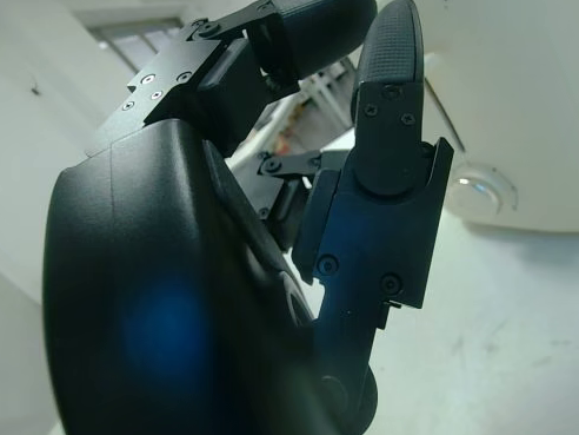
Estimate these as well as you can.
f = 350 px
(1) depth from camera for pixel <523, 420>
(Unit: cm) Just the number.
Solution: 15.4
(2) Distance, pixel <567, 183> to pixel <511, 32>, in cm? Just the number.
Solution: 8.1
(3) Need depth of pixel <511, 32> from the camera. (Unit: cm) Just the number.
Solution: 13.8
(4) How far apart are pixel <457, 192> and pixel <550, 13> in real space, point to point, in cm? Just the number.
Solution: 9.6
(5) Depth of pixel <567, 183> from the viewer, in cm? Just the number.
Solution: 16.6
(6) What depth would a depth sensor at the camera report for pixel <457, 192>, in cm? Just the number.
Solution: 19.9
